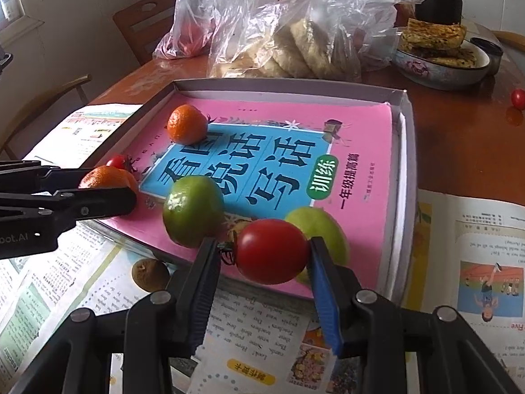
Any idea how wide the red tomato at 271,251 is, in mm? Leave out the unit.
31

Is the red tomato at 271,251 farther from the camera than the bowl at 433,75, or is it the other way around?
bowl

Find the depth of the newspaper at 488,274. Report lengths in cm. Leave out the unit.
14.3

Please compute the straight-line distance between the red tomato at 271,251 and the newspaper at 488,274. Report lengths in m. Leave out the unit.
0.173

